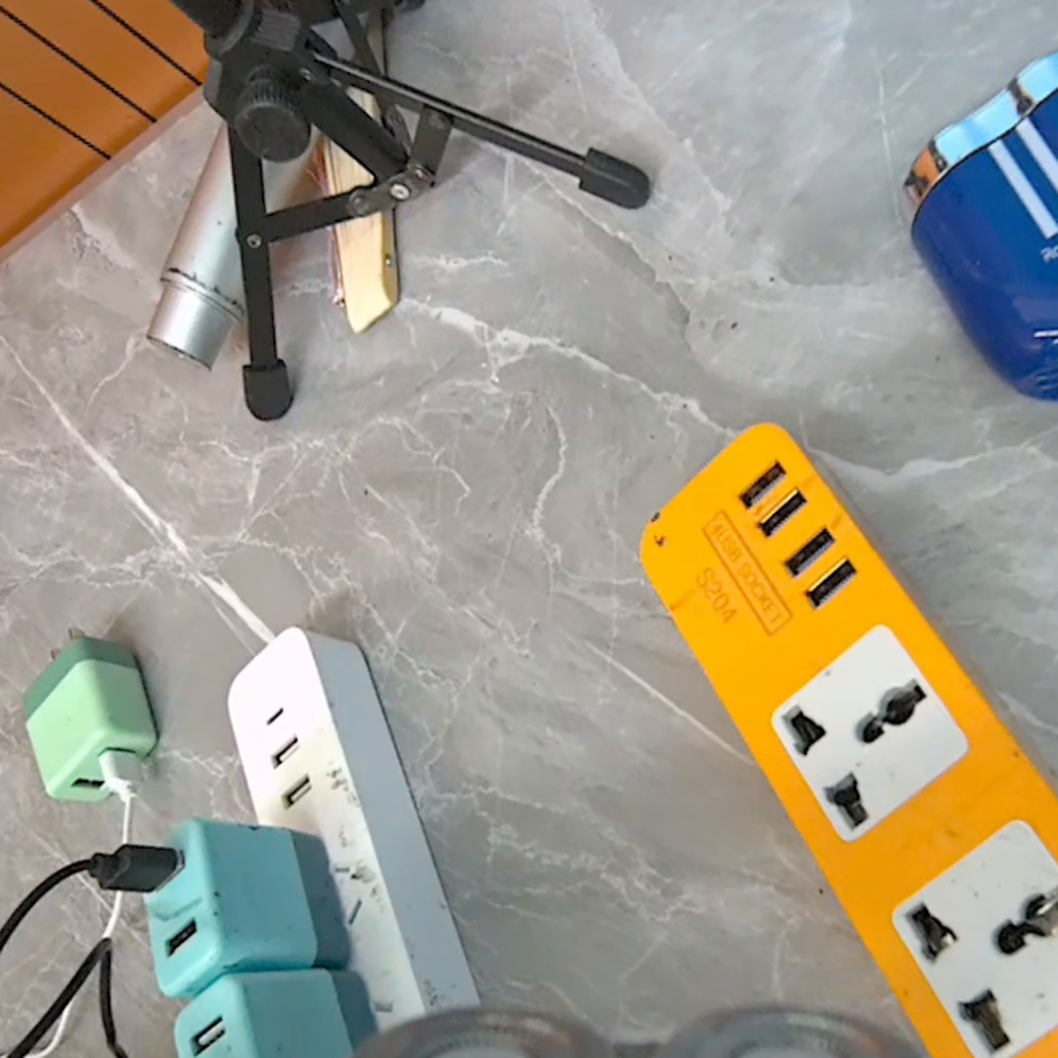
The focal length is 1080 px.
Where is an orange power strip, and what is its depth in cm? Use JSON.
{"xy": [924, 787], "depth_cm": 22.7}
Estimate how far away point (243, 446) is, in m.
0.429
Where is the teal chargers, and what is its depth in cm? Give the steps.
Pixel: (245, 906)
Edges: (147, 919), (333, 882)
Apparent size = √((333 - 147)² + (919 - 882)²) = 190 px
Real size ≈ 4.9 cm
Distance = focal length · real size / apparent size = 1080 · 4.9 / 190 = 27.9 cm
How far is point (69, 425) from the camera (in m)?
0.502
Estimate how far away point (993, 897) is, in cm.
21.5
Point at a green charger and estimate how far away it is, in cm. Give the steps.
Pixel: (85, 723)
Edges: (67, 641), (113, 798)
Apparent size = √((113 - 67)² + (798 - 641)²) = 164 px
Real size ≈ 5.9 cm
Distance = focal length · real size / apparent size = 1080 · 5.9 / 164 = 38.9 cm
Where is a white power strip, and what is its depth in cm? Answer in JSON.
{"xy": [333, 803], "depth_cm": 32.3}
